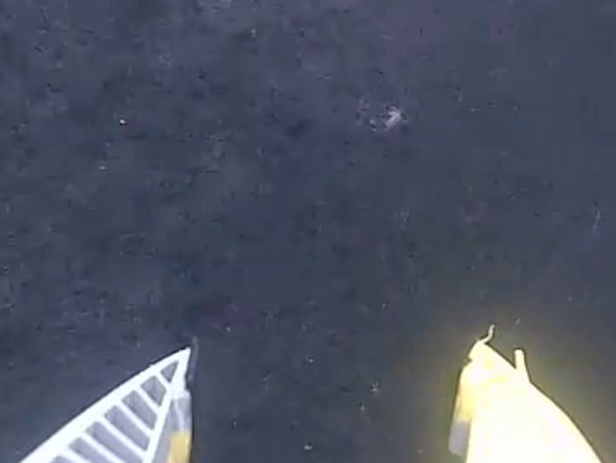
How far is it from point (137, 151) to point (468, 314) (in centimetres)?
10.2

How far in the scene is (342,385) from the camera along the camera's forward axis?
0.187 m

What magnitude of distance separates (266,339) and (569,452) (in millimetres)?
94

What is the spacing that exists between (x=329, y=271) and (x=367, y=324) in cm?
1.7

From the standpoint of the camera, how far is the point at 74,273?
175mm

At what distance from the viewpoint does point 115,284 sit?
6.97 inches

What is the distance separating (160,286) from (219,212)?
0.088 ft

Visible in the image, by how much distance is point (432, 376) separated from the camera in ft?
0.651

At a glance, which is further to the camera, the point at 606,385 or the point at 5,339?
the point at 606,385

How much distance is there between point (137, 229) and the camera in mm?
185

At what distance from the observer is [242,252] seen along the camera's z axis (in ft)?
0.632

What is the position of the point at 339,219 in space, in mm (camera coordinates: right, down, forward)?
(9, -3, 207)

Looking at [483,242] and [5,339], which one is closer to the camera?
[5,339]

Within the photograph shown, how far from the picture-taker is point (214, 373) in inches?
6.90

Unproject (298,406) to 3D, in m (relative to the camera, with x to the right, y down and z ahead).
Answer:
(-0.002, 0.043, 0.180)

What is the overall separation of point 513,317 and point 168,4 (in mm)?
135

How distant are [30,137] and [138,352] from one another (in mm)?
62

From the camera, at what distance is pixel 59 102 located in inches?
7.60

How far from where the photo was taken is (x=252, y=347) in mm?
182

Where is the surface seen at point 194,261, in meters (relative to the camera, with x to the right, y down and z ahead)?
(-0.029, 0.008, 0.187)
